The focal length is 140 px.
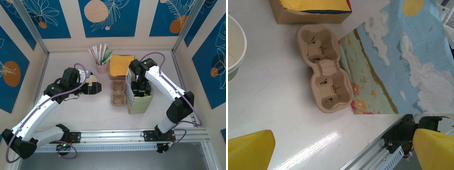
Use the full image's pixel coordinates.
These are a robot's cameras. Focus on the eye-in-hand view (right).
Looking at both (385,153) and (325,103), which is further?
(385,153)

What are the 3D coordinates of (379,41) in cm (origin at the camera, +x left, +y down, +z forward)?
(-7.2, -8.2, 26.6)

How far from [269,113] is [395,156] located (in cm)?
44.4

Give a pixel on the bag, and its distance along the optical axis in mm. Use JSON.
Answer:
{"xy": [397, 60], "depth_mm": 248}

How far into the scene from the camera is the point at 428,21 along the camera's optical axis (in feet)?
0.665

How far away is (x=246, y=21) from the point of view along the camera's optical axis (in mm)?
294

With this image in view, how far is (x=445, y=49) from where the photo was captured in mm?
195

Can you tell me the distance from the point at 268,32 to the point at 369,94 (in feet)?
0.889

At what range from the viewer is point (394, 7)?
0.231 metres

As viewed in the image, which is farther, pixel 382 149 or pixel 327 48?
pixel 382 149

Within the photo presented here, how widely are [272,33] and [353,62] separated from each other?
0.663ft

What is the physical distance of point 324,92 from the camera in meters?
0.363

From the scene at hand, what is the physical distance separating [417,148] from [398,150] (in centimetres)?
48.9

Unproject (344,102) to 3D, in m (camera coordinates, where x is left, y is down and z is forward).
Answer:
(-0.008, 0.044, 0.343)

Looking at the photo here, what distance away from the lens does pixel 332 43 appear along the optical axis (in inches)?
13.97

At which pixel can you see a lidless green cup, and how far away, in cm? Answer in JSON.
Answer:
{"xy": [233, 46], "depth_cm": 21.3}

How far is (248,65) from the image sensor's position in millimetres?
282

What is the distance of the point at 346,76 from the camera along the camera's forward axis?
355 mm

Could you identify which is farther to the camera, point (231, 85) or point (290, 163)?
point (290, 163)
